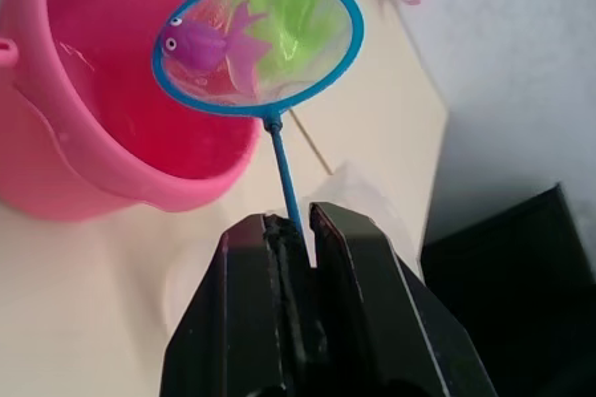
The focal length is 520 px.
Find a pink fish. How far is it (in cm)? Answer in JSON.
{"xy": [199, 45], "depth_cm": 18.6}
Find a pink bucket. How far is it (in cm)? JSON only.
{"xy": [69, 130], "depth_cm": 16.0}
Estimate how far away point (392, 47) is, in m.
0.64
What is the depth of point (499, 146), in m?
0.84
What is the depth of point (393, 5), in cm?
68.7
